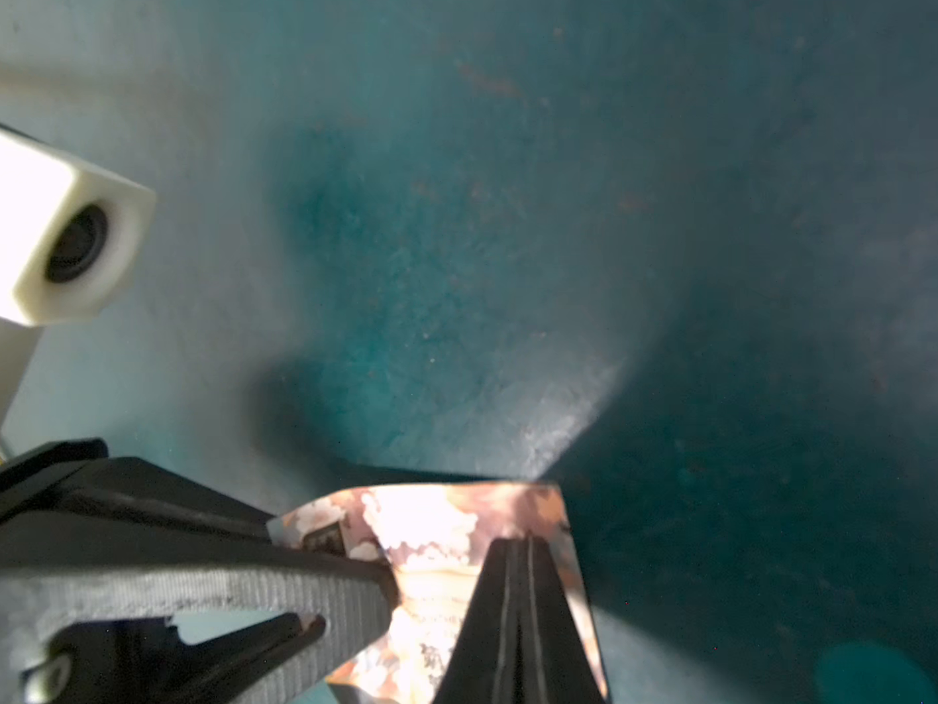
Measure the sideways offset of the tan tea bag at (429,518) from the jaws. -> 0.019 meters left.
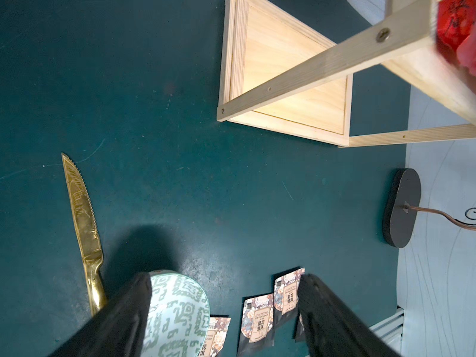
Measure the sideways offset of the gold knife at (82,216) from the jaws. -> 0.156 meters left.
